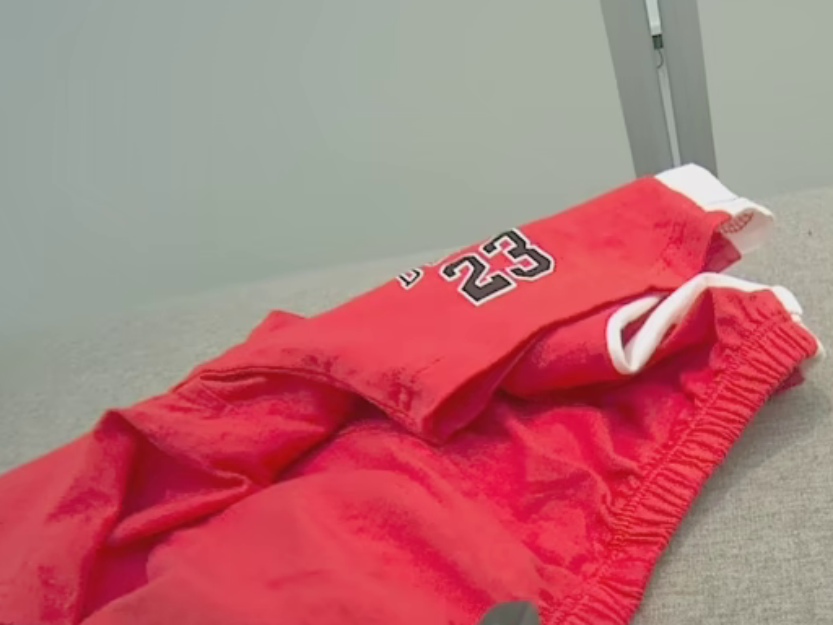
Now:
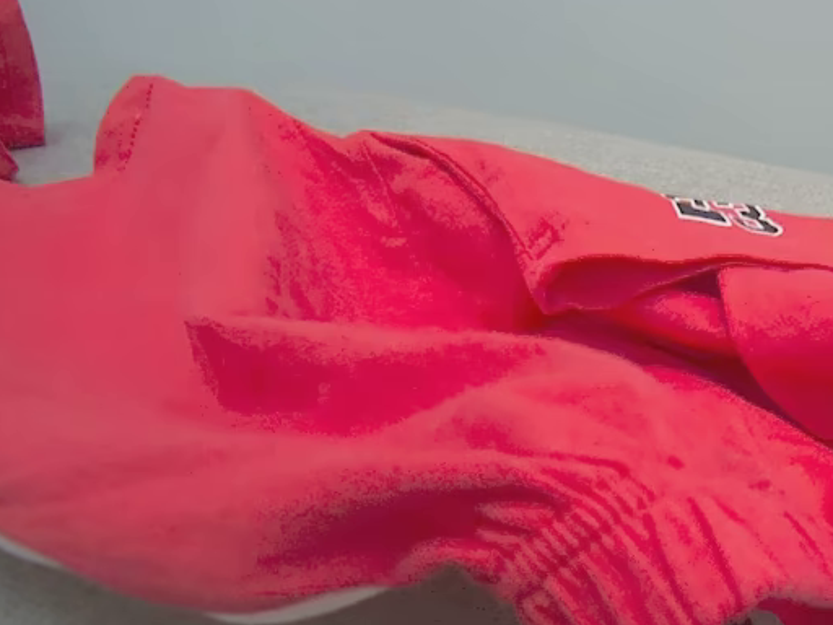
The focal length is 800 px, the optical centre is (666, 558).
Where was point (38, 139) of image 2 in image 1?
out of view
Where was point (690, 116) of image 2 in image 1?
[464, 226]
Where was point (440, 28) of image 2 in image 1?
[231, 229]
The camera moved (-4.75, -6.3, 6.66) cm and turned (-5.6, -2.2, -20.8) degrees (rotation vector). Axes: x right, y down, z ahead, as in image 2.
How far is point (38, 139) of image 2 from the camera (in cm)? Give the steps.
Match in image 1: out of view, so can't triangulate
Depth ~ 34.4 cm
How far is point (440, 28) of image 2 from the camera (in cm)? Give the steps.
Match in image 1: (231, 229)
Lens distortion: too large to triangulate
Depth ~ 67.9 cm
